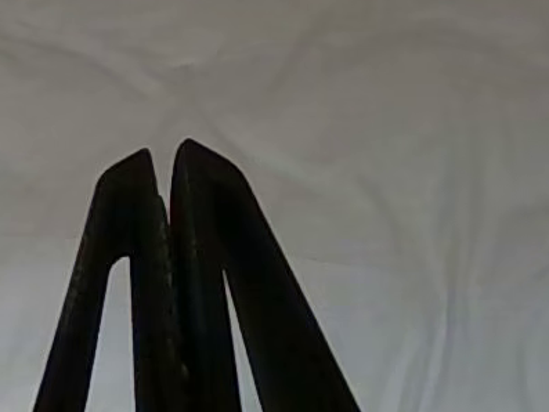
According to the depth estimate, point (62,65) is 574 millimeters from the camera.
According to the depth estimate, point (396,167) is 530 millimeters from the camera.
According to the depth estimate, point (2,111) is 531 millimeters from the camera.
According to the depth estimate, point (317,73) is 593 millimeters from the camera.
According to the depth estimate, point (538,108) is 589 millimeters from the camera.
